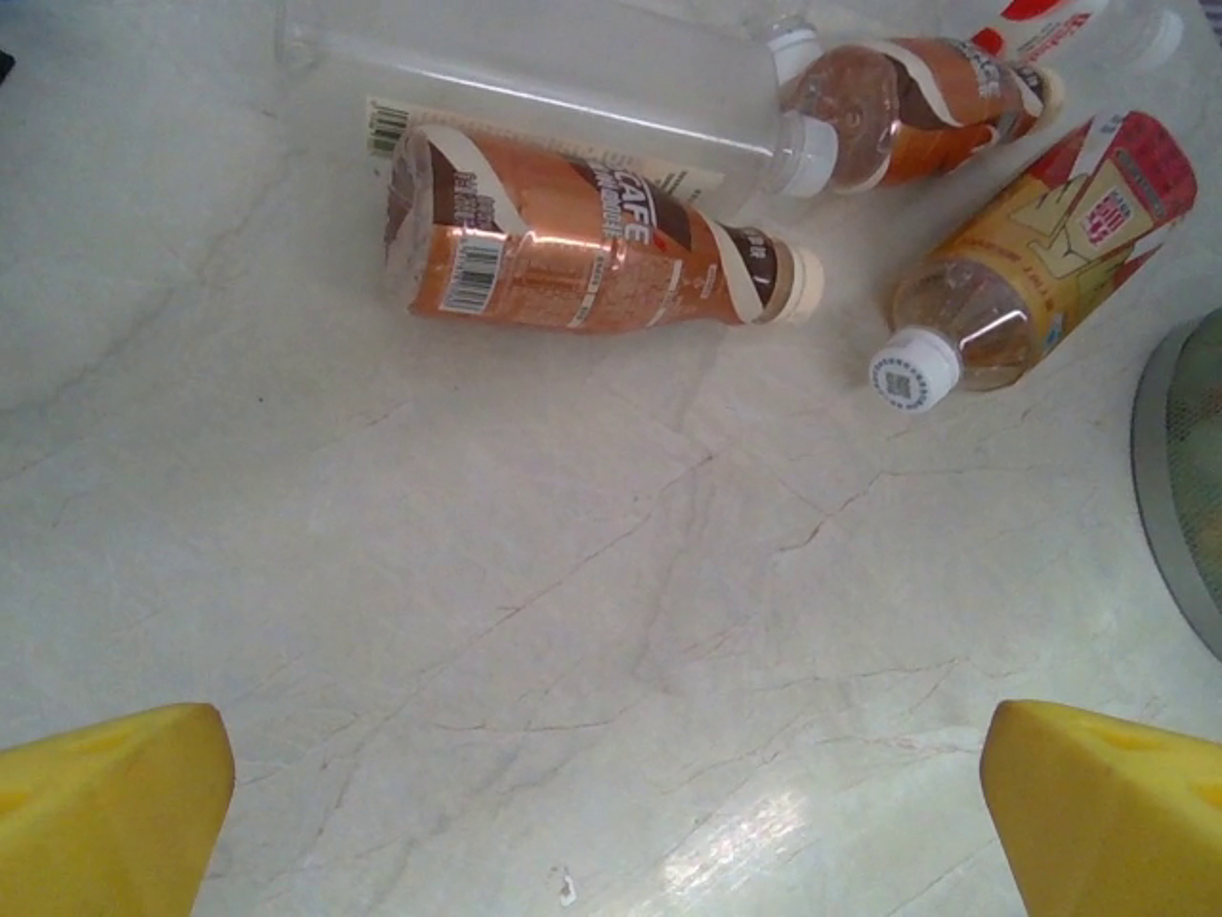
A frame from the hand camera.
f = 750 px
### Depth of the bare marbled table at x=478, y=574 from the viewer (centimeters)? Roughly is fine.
I'd estimate 26 centimeters.

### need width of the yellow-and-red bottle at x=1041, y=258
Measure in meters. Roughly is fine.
I'd put it at 0.06 meters.

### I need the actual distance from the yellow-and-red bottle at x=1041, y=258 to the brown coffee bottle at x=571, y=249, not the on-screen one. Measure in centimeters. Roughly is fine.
19 centimeters or so.

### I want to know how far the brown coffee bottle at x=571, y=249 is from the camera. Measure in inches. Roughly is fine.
Its depth is about 9 inches.

